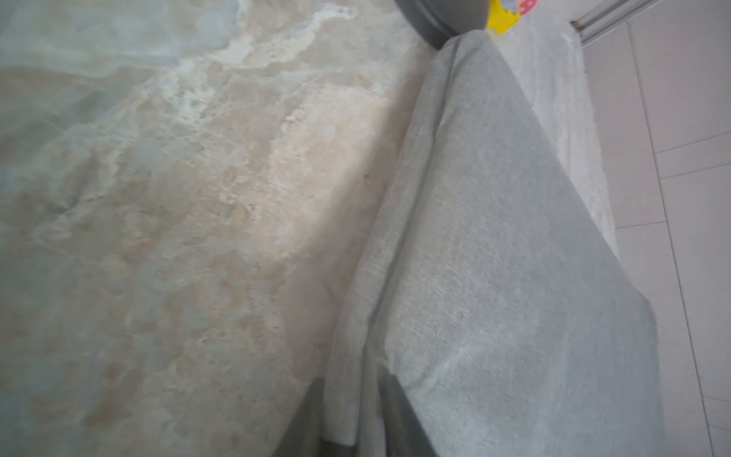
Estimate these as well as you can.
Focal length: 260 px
**Question:** How much is the distance from the spot at <94, 414> to the spot at <642, 341> (centimeters)? No need to be exact. Say it as you would aloud.
**Answer:** thirty-nine centimetres

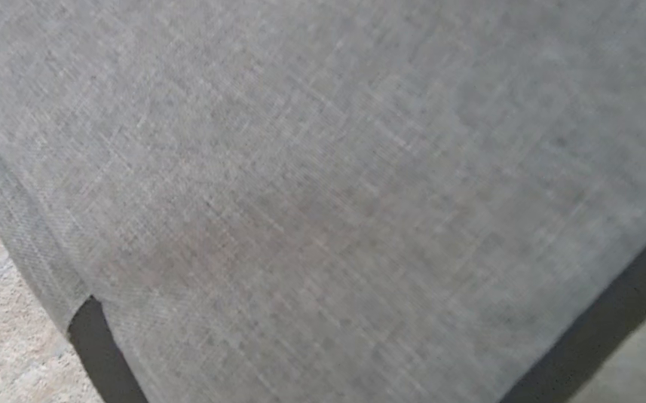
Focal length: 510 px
**Question:** How much is the distance from the spot at <450, 67> to the spot at <53, 169> (centimeters)? No need to be exact. Say it as you would aloud.
**Answer:** nine centimetres

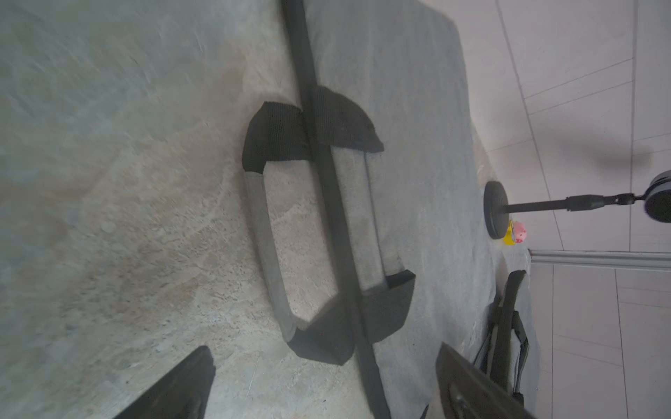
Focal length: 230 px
**Question:** How much is the distance from the spot at <225, 154> to the spot at <53, 108> (centimeters)? No need to be exact. Say it as you would aloud.
**Answer:** seven centimetres

